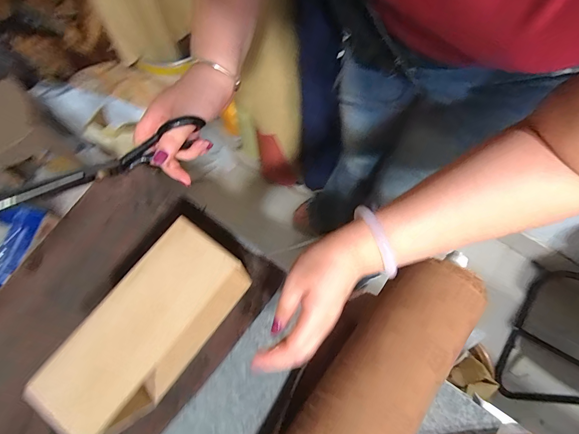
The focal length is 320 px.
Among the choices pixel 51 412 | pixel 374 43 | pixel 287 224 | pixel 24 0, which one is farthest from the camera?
pixel 287 224

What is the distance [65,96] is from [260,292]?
3.830 ft

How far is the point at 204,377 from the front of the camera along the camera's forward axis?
1.525ft

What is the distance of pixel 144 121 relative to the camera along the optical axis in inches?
14.96

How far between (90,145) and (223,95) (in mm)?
1268

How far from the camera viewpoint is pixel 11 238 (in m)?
1.034

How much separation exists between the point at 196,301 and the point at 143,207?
0.875 ft

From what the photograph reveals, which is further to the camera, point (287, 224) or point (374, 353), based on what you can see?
point (287, 224)

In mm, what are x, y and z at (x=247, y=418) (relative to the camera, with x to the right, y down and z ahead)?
(-60, 293, 452)

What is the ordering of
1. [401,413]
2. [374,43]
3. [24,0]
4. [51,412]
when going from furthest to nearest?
[24,0] > [374,43] > [401,413] > [51,412]

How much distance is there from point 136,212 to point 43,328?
21.8cm

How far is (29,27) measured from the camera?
0.997 metres

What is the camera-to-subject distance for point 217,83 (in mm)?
382

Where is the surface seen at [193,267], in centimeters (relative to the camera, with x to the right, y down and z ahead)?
(-10.3, 5.5, 34.2)

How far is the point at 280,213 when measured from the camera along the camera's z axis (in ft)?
4.527

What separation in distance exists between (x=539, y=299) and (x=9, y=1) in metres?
1.987

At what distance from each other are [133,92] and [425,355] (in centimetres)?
112.7

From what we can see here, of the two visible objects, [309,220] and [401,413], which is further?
[309,220]

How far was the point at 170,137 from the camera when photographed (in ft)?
1.166

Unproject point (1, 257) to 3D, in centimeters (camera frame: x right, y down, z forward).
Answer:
(-93.0, 13.2, 100.6)

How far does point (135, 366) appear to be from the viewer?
310mm

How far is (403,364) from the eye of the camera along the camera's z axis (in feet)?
1.263

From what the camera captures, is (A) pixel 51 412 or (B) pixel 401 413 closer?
(A) pixel 51 412
